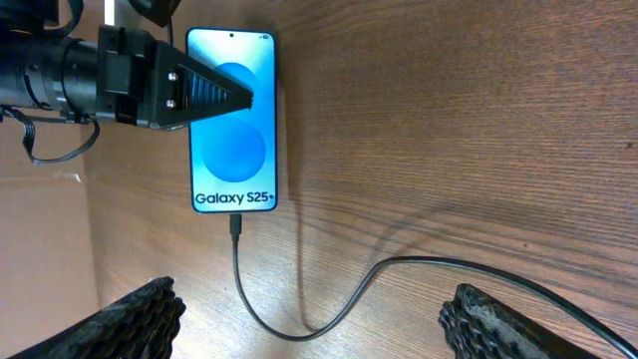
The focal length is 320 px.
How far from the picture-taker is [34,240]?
2.383 ft

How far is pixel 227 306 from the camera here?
39.7 centimetres

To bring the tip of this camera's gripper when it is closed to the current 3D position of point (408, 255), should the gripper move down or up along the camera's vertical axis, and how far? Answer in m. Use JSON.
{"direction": "down", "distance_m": 0.020}

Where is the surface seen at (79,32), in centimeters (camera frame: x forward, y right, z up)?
(71.4, -52.9, 32.5)

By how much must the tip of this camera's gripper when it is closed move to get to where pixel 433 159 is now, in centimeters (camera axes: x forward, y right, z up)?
(11.6, 7.7, 4.7)

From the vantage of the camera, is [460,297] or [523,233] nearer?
[460,297]

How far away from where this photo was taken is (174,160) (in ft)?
1.501

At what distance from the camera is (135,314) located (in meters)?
0.073

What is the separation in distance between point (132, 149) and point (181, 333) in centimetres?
32.0

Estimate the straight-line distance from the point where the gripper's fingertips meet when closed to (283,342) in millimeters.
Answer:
274

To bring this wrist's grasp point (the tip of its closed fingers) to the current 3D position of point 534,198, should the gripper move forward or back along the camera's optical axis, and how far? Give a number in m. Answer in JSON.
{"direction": "forward", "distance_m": 0.080}

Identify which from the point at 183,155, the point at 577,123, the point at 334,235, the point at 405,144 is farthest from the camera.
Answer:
the point at 183,155

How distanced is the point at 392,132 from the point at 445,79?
0.158 ft

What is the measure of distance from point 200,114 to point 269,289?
0.629 feet

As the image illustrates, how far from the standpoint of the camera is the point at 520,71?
0.571ft

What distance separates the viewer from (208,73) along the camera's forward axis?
25.2 centimetres

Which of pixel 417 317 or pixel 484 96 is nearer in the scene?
pixel 484 96

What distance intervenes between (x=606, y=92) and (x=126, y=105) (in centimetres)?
28.3

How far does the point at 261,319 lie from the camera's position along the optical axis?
35.3 centimetres

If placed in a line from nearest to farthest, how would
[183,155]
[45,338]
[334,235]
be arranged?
[334,235]
[183,155]
[45,338]

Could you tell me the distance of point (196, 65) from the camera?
0.809ft

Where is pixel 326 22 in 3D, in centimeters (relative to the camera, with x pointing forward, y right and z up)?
(25.8, 0.8, 12.5)

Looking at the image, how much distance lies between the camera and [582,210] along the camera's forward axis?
16.2cm

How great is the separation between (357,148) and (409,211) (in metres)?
0.062

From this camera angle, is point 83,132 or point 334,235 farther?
point 83,132

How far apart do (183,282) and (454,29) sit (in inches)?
18.20

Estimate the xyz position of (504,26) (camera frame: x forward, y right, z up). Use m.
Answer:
(0.177, 0.104, 0.084)
